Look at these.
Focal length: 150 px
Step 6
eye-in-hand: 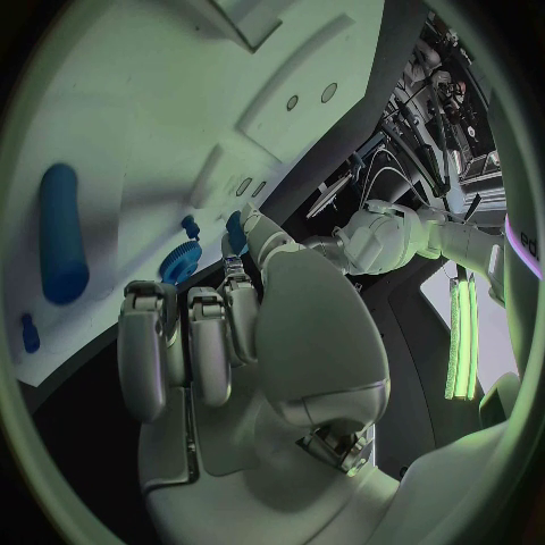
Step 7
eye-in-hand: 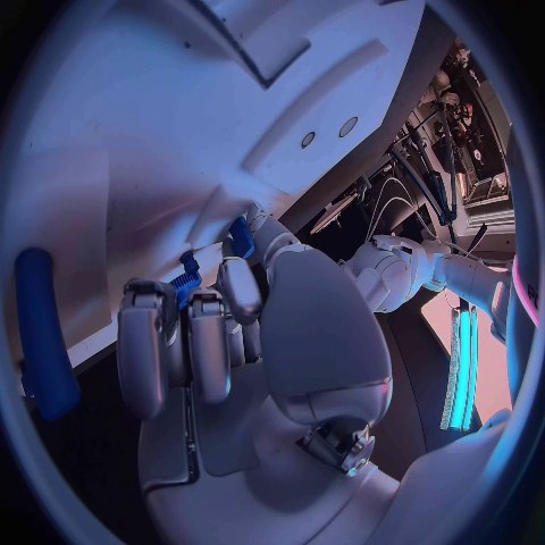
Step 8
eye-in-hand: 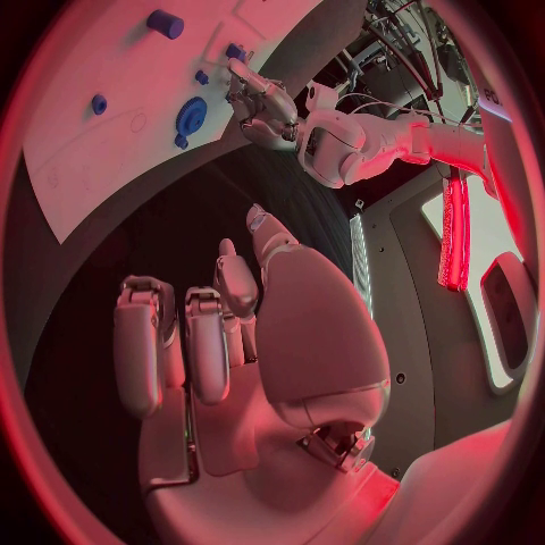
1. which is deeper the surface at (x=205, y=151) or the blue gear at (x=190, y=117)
the surface at (x=205, y=151)
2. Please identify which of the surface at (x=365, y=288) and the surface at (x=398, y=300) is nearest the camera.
the surface at (x=398, y=300)
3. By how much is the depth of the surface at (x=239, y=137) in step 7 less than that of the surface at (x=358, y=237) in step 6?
11.9 cm
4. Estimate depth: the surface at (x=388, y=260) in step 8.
161.7 cm
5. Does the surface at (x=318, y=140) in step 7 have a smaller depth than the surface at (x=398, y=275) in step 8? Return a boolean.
true
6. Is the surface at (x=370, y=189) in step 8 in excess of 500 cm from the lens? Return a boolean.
false
